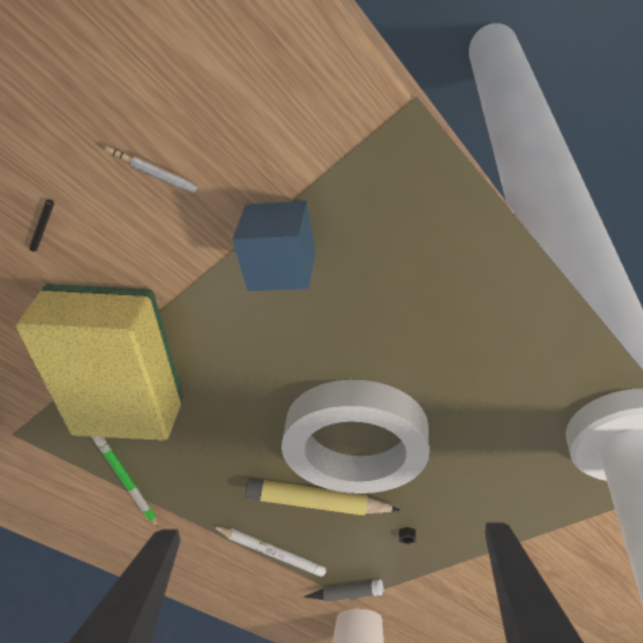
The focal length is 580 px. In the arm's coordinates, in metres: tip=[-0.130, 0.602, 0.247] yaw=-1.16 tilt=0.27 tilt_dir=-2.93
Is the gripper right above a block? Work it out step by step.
Block: pixel (275, 246)
Going straight down, the gripper lands at: (367, 160)
Offset right in the image: about -0.045 m
Offset up in the image: about -0.032 m
Image right, in the arm's axes = (cos(yaw), sin(yaw)) = (cos(-1.16), sin(-1.16)) = (0.399, -0.917)
Image up, in the arm's axes = (-sin(yaw), cos(yaw)) = (0.917, 0.399)
Move = offset right * image right + offset up * image up = -0.045 * (0.399, -0.917) + (-0.032) * (0.917, 0.399) = (-0.047, 0.028) m
Goal = tip + move = (-0.130, 0.602) + (-0.047, 0.028) = (-0.177, 0.630) m
Length of the move = sqrt((-0.047)^2 + 0.028^2) = 0.055 m
Lined up (within 0.02 m)? 0.055 >= 0.02, so no
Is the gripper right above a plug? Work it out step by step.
Plug: pixel (155, 170)
Going straight down, the gripper lands at: (367, 160)
Offset right in the image: about -0.109 m
Offset up in the image: about -0.006 m
Image right, in the arm's axes = (cos(yaw), sin(yaw)) = (cos(-1.16), sin(-1.16)) = (0.399, -0.917)
Image up, in the arm's axes = (-sin(yaw), cos(yaw)) = (0.917, 0.399)
Move = offset right * image right + offset up * image up = -0.109 * (0.399, -0.917) + (-0.006) * (0.917, 0.399) = (-0.049, 0.098) m
Goal = tip + move = (-0.130, 0.602) + (-0.049, 0.098) = (-0.179, 0.700) m
Length of the move = sqrt((-0.049)^2 + 0.098^2) = 0.110 m
Lined up (within 0.02 m)? 0.110 >= 0.02, so no
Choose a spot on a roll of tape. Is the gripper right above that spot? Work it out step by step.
Roll of tape: pixel (356, 407)
Going straight down, the gripper lands at: (367, 160)
Offset right in the image: about -0.009 m
Offset up in the image: about -0.171 m
Image right, in the arm's axes = (cos(yaw), sin(yaw)) = (cos(-1.16), sin(-1.16)) = (0.399, -0.917)
Image up, in the arm's axes = (-sin(yaw), cos(yaw)) = (0.917, 0.399)
Move = offset right * image right + offset up * image up = -0.009 * (0.399, -0.917) + (-0.171) * (0.917, 0.399) = (-0.160, -0.060) m
Goal = tip + move = (-0.130, 0.602) + (-0.160, -0.060) = (-0.290, 0.542) m
Length of the move = sqrt((-0.160)^2 + (-0.060)^2) = 0.171 m
Lined up (within 0.02 m)? 0.171 >= 0.02, so no
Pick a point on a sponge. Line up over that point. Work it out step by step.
Sponge: pixel (104, 360)
Going straight down, the gripper lands at: (367, 160)
Offset right in the image: about -0.158 m
Offset up in the image: about -0.112 m
Image right, in the arm's axes = (cos(yaw), sin(yaw)) = (cos(-1.16), sin(-1.16)) = (0.399, -0.917)
Image up, in the arm's axes = (-sin(yaw), cos(yaw)) = (0.917, 0.399)
Move = offset right * image right + offset up * image up = -0.158 * (0.399, -0.917) + (-0.112) * (0.917, 0.399) = (-0.166, 0.100) m
Goal = tip + move = (-0.130, 0.602) + (-0.166, 0.100) = (-0.296, 0.702) m
Length of the move = sqrt((-0.166)^2 + 0.100^2) = 0.194 m
Lined up already (within 0.02 m)? 0.194 >= 0.02, so no
